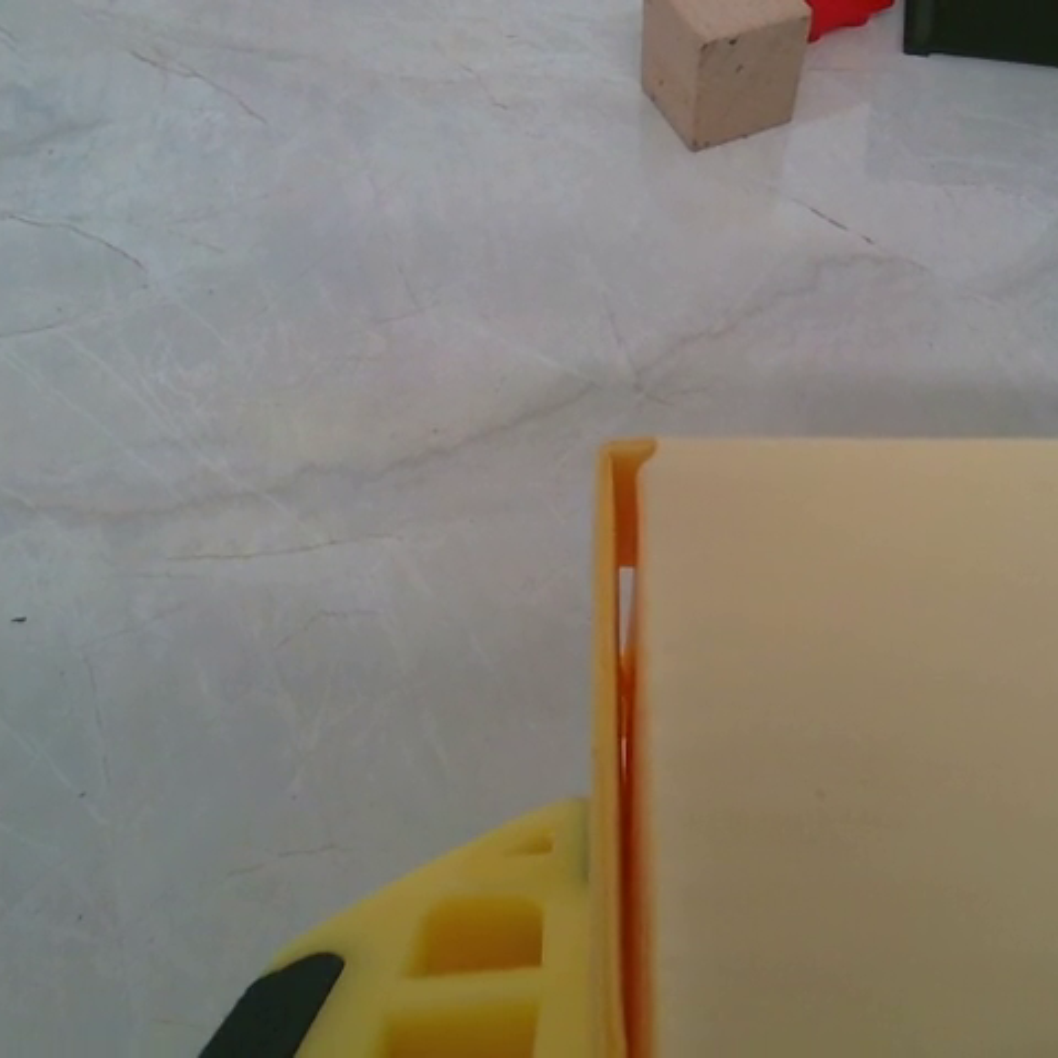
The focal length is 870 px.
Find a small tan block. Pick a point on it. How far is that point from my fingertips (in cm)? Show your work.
Where the fingertips would meet: pixel (638, 859), depth: about 9.3 cm
Small tan block: pixel (719, 56), depth: about 19.7 cm
Ahead = object depth - fingertip depth = 19.7 - 9.3 = 10.4 cm
Right of the fingertips: about 2.0 cm
Down from the fingertips: about -14.4 cm
Total distance = sqrt(ahead^2 + right^2 + down^2) = sqrt(10.4^2 + 2.0^2 + (-14.4)^2) = 17.9 cm
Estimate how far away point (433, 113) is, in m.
0.225
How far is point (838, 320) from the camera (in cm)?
19.3
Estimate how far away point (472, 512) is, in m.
0.169
